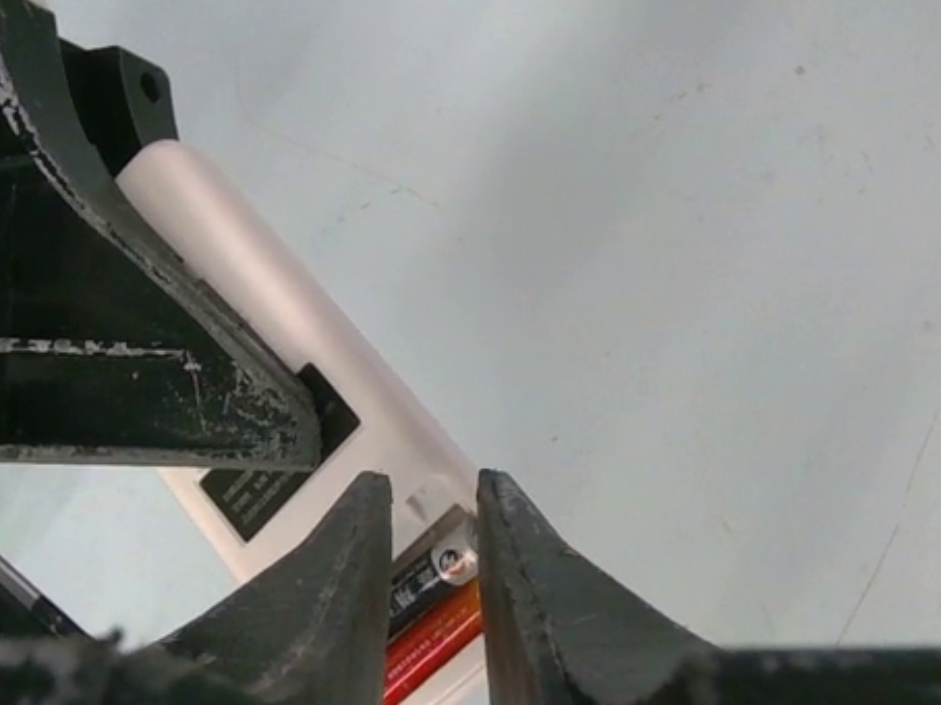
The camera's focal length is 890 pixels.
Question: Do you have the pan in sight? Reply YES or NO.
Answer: NO.

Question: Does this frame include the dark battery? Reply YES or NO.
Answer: YES.

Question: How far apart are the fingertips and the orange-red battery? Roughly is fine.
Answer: ~4cm.

